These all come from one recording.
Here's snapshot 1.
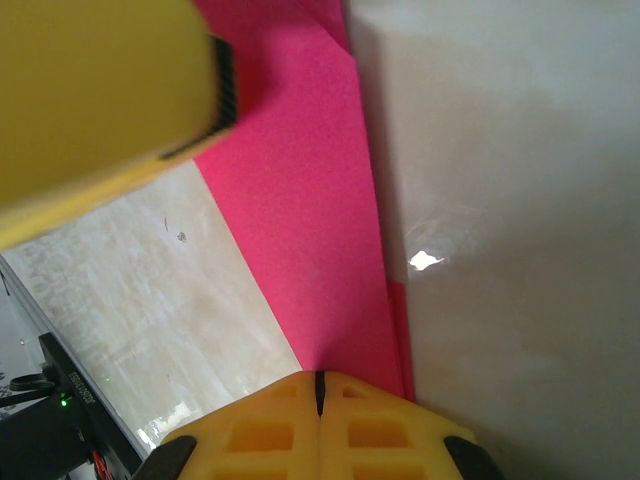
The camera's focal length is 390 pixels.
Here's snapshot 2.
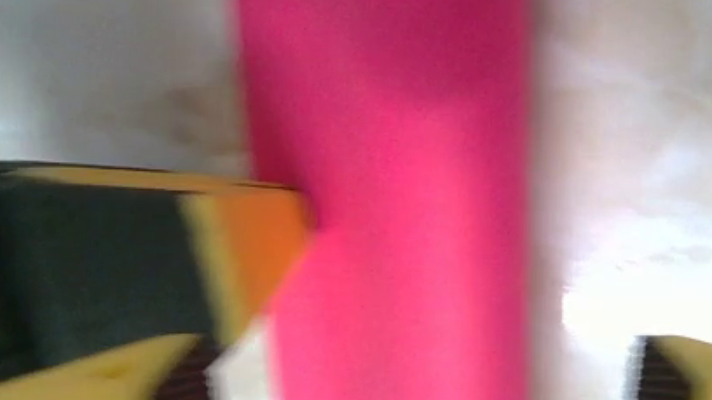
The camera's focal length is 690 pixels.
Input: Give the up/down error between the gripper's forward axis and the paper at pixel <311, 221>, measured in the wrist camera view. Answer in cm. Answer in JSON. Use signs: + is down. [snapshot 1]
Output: {"down_cm": -4}
